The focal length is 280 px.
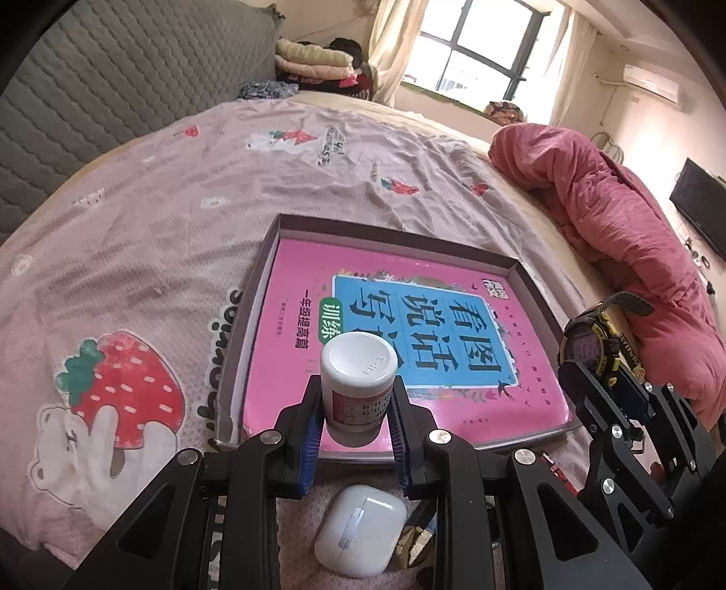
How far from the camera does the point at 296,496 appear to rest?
0.066 m

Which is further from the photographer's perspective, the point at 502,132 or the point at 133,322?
the point at 502,132

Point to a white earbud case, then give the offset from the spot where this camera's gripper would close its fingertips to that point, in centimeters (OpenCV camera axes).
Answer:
(361, 536), offset (0.2, 9.0, -1.2)

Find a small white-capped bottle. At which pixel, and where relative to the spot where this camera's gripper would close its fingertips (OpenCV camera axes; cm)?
(357, 386), offset (0.0, -1.0, -4.2)

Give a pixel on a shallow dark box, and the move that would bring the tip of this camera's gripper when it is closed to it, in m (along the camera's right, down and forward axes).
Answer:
(390, 234), offset (0.035, -0.118, 0.164)

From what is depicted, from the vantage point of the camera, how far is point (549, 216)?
2.345 feet

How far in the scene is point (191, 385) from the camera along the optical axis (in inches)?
6.29

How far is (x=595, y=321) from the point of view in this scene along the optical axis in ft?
0.361

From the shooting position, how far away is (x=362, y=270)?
0.915 feet

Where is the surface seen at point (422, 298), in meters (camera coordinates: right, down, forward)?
(0.063, -0.012, 0.269)

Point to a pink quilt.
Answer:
(613, 218)

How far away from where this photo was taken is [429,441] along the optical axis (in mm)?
76

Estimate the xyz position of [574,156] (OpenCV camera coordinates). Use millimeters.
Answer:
(651, -467, 557)

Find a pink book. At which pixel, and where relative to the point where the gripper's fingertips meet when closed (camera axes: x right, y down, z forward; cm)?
(409, 327), offset (4.4, -2.1, 10.9)

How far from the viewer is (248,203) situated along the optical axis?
319 mm

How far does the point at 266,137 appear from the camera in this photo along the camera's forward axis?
1.616ft

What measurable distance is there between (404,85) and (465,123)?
29.18 inches

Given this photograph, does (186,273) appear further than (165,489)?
Yes

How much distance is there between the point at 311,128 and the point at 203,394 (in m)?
0.659

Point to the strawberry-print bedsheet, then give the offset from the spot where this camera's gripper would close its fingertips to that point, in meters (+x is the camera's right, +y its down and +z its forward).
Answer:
(136,227), offset (-0.249, -0.129, 0.101)

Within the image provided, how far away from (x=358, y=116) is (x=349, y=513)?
96.1cm

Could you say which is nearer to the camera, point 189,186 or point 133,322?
point 133,322

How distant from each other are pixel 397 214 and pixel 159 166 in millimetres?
401
